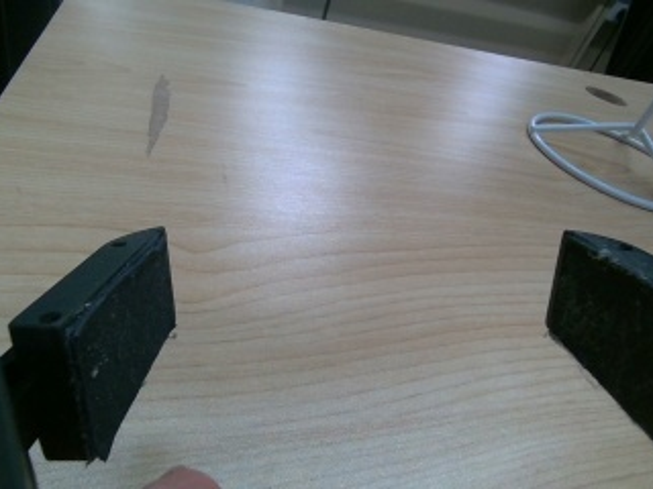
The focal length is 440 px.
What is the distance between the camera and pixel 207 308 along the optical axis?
148 mm

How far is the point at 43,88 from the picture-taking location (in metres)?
0.226

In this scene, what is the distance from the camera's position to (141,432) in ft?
0.372

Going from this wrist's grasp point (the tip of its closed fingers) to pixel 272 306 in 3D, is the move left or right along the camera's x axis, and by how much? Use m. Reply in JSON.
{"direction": "left", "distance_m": 0.026}

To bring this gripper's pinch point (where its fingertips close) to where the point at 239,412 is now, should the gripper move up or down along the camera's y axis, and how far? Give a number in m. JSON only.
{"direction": "down", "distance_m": 0.040}

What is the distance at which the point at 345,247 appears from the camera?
0.190 meters

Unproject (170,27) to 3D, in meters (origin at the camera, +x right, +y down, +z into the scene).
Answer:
(-0.120, -0.167, 0.336)

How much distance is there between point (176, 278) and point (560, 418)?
0.459ft

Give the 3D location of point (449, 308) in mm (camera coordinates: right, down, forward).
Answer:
(49, 26, 177)

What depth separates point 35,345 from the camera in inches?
2.41

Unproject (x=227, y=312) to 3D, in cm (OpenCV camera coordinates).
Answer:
(-3.4, 2.3, 14.9)

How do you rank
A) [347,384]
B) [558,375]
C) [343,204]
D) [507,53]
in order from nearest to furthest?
[347,384] < [558,375] < [343,204] < [507,53]

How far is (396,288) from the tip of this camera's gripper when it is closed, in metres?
0.069

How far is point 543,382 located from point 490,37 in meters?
1.660

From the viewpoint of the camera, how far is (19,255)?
5.74 inches

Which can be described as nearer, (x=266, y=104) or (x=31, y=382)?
(x=31, y=382)

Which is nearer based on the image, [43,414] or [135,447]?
[43,414]

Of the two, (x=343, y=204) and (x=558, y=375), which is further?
(x=343, y=204)

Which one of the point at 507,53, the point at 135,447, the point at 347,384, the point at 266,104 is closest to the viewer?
the point at 135,447

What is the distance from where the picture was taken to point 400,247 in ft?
0.654

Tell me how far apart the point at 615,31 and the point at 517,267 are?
1696 millimetres

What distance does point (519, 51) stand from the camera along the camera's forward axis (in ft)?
5.236

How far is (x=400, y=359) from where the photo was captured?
0.499 feet

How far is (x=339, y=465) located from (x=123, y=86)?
23.0cm

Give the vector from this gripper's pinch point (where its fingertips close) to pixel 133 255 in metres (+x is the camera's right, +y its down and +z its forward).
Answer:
(-0.044, -0.005, -0.030)

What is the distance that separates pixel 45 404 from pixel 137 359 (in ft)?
0.066

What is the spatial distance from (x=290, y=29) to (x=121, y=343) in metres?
0.389
